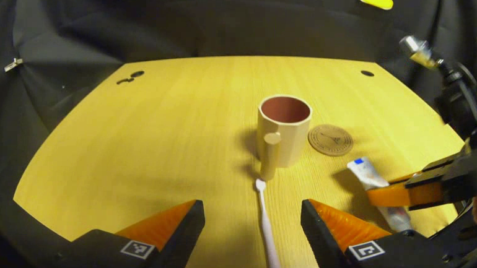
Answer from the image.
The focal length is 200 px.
<question>ok so the white toothbrush @ (x=264, y=226) and the beige cup @ (x=284, y=110), which one is further away from the camera in this shot
Answer in a sentence.</question>
<answer>The beige cup is more distant.</answer>
<question>In this image, is the beige cup @ (x=284, y=110) narrower than 3 cm?</question>
<answer>no</answer>
<question>Compute the depth of the white toothpaste tube @ (x=396, y=215) in camera coordinates. I need it in cm. Answer in a sentence.</question>
<answer>It's about 17.9 cm away.</answer>
